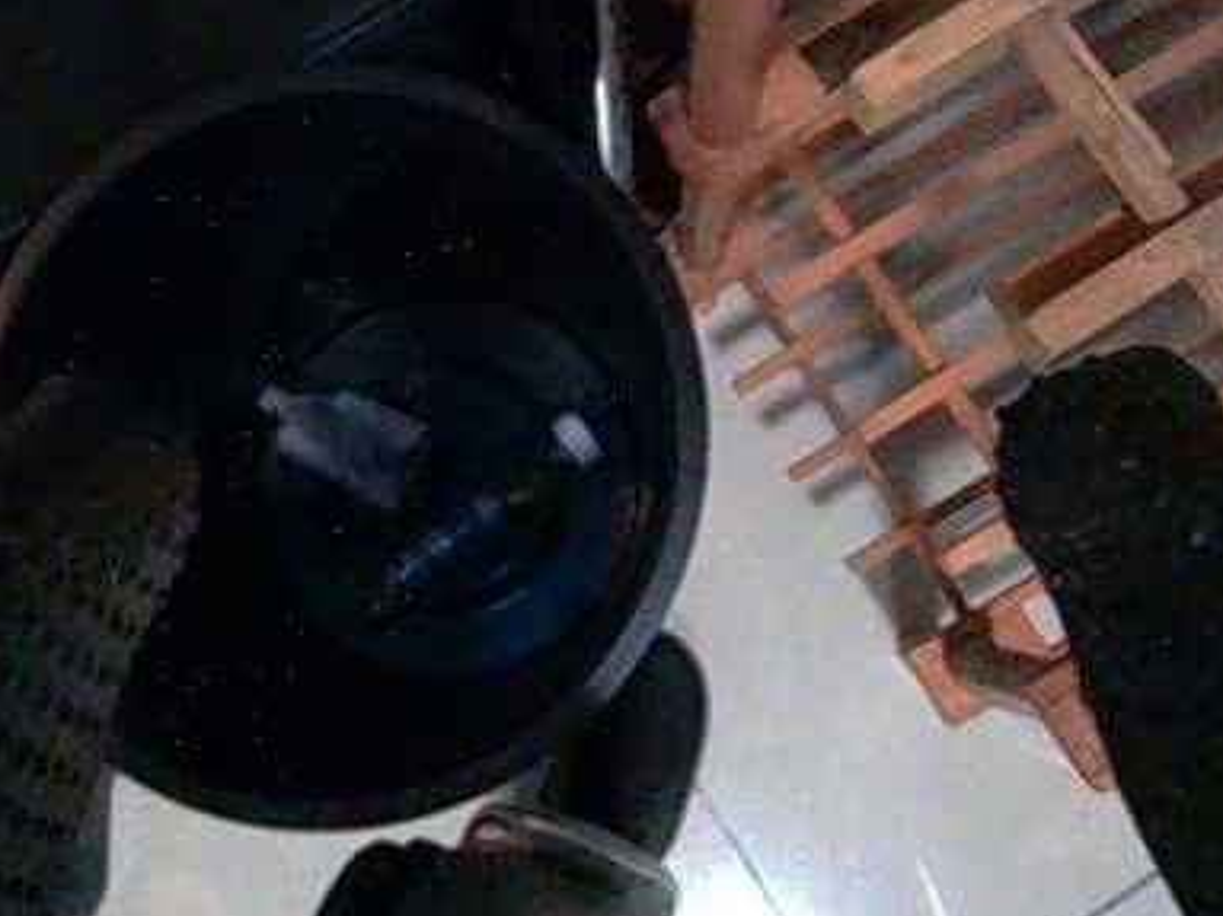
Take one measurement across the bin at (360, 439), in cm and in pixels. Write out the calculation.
Real size ~ 22.9 cm
Opposite edges: (213, 96), (507, 779)
Size in pixels = sqrt((507 - 213)**2 + (779 - 96)**2) = 744 px
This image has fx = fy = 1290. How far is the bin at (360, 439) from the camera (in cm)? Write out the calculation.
Depth = focal length * real size / size in pixels = 1290 * 22.9 / 744 = 39.7 cm
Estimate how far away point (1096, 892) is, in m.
0.582
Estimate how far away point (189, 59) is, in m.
0.432
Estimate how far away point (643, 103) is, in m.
0.411
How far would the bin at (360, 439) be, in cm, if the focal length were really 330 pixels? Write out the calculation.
Depth = focal length * real size / size in pixels = 330 * 22.9 / 744 = 10.2 cm
